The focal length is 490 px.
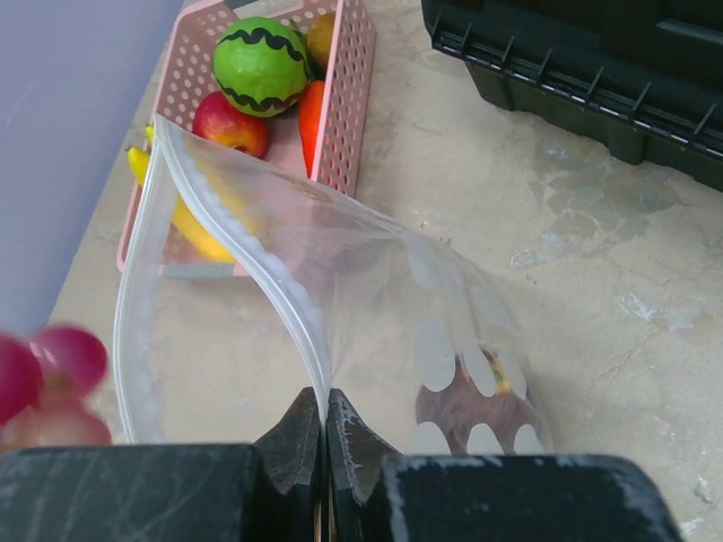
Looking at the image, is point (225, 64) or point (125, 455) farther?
point (225, 64)

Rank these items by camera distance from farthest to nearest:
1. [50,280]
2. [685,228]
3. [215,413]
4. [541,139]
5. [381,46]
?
[50,280] > [381,46] > [215,413] > [541,139] > [685,228]

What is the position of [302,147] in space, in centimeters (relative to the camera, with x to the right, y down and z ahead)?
(-6.0, -12.3, 48.6)

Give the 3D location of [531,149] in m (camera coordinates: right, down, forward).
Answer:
(0.134, -0.096, 0.397)

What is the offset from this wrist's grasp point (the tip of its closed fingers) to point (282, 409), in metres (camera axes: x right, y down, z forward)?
(-0.057, 0.083, 0.278)

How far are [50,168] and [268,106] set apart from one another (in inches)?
13.64

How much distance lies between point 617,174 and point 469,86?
14.7 cm

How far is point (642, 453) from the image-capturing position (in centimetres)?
31.2

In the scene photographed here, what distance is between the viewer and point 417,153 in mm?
440

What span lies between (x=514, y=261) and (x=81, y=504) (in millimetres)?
373

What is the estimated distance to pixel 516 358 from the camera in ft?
1.160

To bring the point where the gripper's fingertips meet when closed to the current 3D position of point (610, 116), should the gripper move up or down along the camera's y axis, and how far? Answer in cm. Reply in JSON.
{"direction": "up", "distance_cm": 12.1}

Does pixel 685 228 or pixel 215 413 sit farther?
pixel 215 413

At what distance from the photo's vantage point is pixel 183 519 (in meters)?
0.030

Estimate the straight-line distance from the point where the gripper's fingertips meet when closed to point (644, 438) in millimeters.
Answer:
261

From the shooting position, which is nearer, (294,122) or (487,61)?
(487,61)

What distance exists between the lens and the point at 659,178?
35.2 cm

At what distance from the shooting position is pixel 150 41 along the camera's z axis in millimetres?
658

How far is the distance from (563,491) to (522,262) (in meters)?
0.359

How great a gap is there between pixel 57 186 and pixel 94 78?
0.147 metres

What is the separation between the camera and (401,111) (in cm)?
46.0

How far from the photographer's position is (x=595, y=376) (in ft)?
1.097

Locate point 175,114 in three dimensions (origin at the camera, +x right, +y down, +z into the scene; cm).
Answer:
(-19.6, -16.5, 50.5)

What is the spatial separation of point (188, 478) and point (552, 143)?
0.408 m

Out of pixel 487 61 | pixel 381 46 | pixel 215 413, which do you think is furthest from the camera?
pixel 381 46

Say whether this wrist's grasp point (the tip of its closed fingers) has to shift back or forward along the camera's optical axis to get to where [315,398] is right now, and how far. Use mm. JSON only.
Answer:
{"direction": "back", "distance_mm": 20}

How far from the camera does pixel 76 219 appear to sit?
0.627 m
